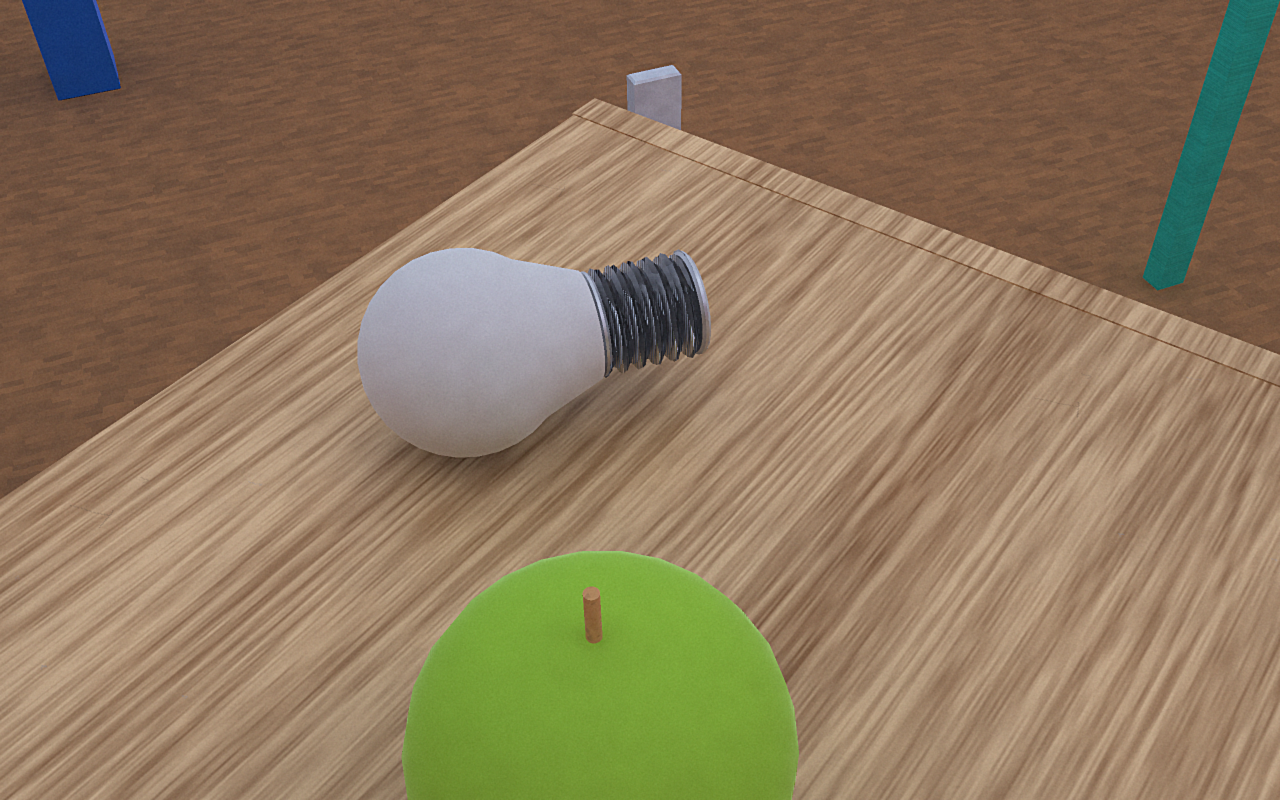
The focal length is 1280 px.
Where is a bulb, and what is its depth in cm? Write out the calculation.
Location: (515, 341)
Edge pixels: (357, 353), (704, 353)
Span in the image = 704 - 357 = 347 px
True span ≈ 8.1 cm
Distance = focal length · true span / span in the image = 1280 · 8.1 / 347 = 29.9 cm
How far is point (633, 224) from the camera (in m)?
0.37
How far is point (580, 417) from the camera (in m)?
0.31
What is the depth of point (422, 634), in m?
0.26
